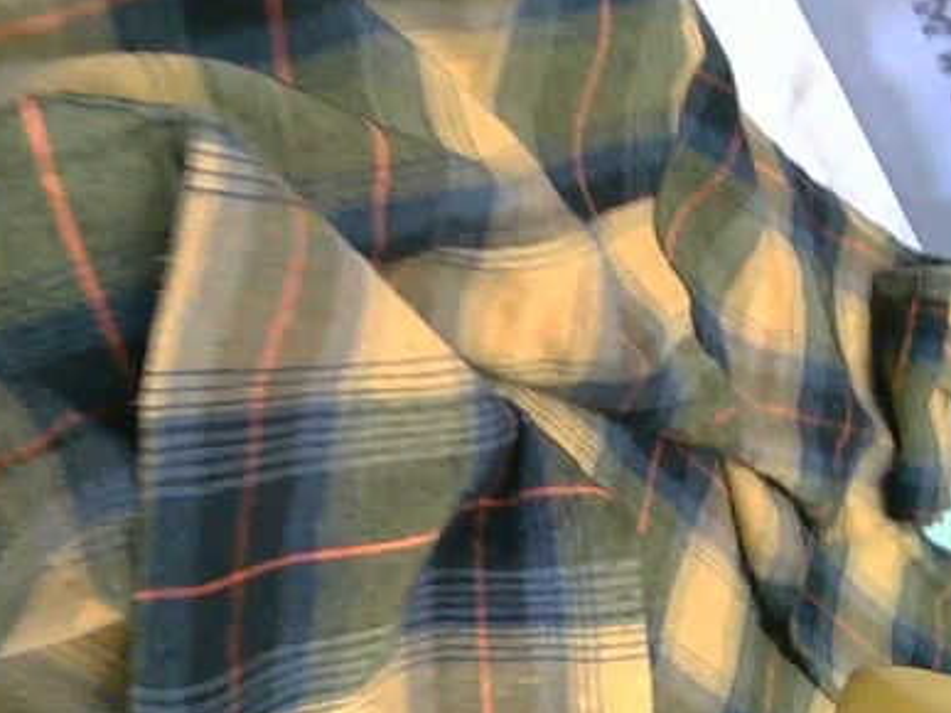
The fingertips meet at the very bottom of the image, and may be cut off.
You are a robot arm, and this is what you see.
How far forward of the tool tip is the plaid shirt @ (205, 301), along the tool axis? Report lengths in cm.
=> 11.0
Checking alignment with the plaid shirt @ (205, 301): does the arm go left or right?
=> left
